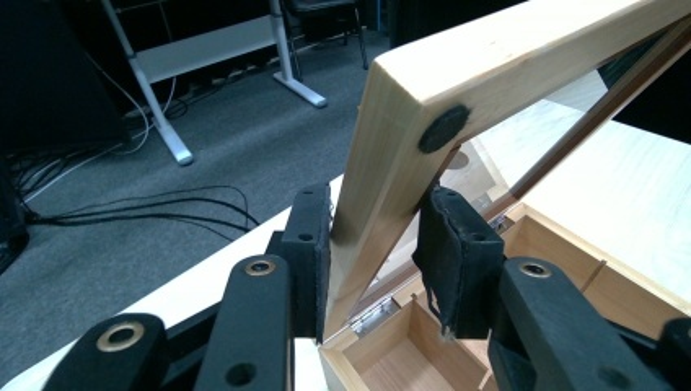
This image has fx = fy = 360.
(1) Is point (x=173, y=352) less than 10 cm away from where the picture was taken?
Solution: yes
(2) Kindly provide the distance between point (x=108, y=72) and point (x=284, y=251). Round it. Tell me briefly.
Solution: 213 cm
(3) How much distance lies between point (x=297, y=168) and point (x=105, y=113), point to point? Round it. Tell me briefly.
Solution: Straight line: 87 cm.
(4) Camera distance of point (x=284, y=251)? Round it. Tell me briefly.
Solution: 8 cm, roughly.
